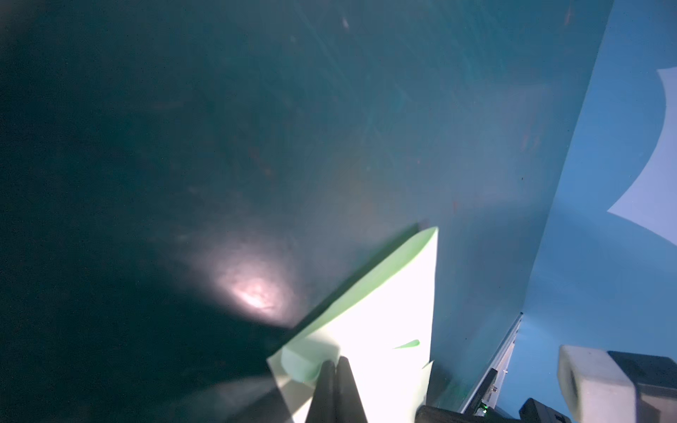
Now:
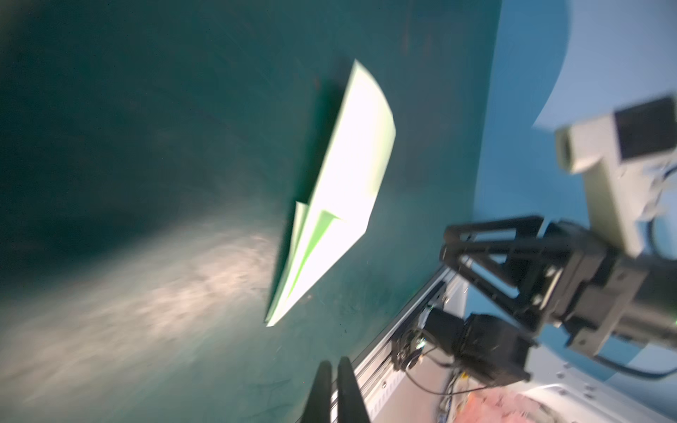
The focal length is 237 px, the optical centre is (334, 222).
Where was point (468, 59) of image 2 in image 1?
[556, 151]
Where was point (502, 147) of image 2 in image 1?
[569, 236]
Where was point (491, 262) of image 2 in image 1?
moved
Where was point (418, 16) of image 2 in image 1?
[537, 122]
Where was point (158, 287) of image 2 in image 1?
out of view
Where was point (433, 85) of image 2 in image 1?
[530, 184]
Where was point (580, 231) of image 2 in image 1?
moved
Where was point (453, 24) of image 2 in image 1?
[556, 122]
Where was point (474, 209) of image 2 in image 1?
[526, 292]
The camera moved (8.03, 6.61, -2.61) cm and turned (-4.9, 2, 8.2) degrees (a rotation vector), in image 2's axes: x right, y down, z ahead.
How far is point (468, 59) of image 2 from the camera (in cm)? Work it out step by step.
Match in image 1: (556, 151)
Lens distortion: small, but non-square pixels can throw off triangulation
Estimated depth ≈ 35.8 cm
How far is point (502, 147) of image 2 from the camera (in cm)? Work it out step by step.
Match in image 1: (569, 236)
Lens distortion: small
With the camera's turn undone = (569, 236) rotated by (4.9, -2, -8.2) degrees = (552, 184)
Shift in x = 552 - 502 = 50 px
Pixels from centre = 552 - 334 = 218 px
Depth = (focal length · move right - pixels from centre · move ahead) / shift = (237 · 8.03 - 218 · (-2.61)) / 50 = (1903.11 - (-568.98)) / 50 = 2472.09 / 50 = 49.4 cm
